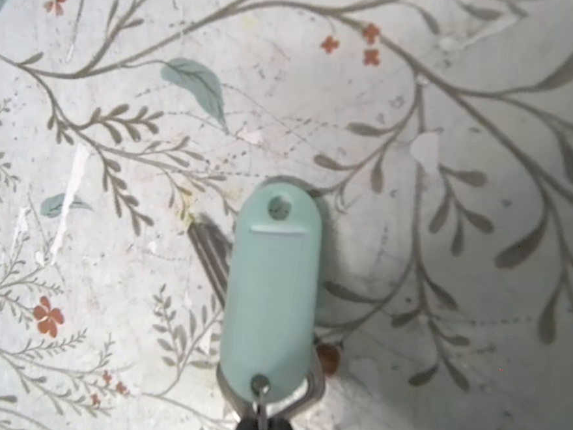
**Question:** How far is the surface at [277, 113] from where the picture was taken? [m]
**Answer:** Roughly 0.113 m.

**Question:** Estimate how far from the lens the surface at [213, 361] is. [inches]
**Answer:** Close to 5.1 in.

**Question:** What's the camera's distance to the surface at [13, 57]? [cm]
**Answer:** About 14.8 cm from the camera.

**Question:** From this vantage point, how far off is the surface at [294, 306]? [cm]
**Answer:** It's 10.6 cm away.

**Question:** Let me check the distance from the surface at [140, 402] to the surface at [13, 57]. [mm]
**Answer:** Close to 119 mm.

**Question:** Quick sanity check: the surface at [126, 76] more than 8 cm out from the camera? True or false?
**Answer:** True.

